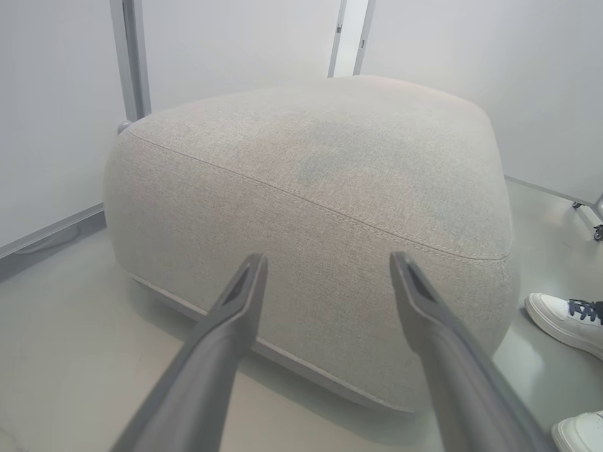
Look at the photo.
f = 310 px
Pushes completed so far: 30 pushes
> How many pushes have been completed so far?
30 pushes
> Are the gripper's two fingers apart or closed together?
The two fingers are apart, with a wide gap between them.
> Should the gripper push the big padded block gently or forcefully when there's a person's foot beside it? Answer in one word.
Gently
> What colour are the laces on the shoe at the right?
Dark blue
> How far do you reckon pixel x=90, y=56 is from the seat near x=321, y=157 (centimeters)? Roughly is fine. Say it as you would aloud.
Fifty-three centimetres
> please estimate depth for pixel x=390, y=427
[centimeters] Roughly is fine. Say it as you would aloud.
Forty-five centimetres
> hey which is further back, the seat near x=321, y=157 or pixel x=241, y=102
Pixel x=241, y=102
